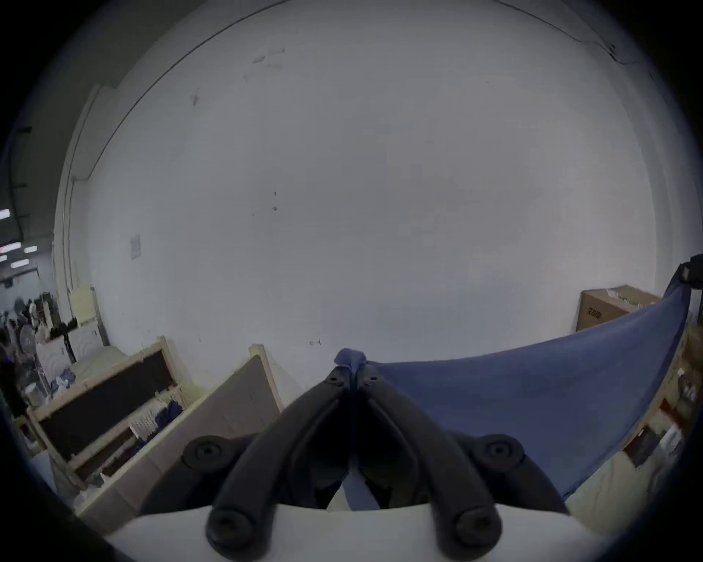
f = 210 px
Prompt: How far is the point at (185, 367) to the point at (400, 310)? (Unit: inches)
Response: 56

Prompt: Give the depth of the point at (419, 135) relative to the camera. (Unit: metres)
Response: 0.58

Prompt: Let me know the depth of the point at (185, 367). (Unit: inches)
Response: 41

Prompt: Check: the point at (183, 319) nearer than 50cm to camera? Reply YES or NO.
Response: NO

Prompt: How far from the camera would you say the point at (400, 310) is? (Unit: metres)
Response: 0.73

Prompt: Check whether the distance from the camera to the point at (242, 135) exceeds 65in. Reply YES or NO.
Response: NO

